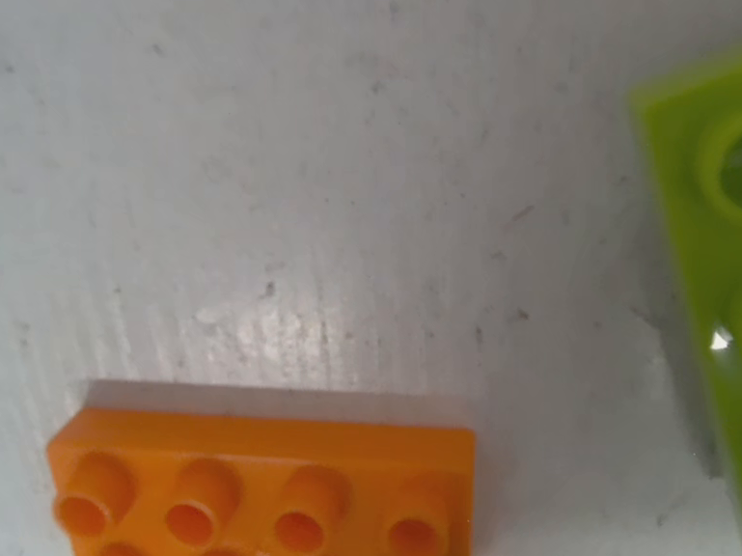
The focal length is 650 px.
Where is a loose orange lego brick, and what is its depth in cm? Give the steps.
Position in the image: (265, 535)
Opposite edges: (56, 518), (471, 542)
Size in pixels = √((471 − 56)² + (542 − 518)²) = 416 px
True size ≈ 6.2 cm
Distance = focal length × true size ÷ size in pixels = 650 × 6.2 ÷ 416 = 9.7 cm
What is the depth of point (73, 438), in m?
0.10
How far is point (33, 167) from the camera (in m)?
0.09
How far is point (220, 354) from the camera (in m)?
0.10
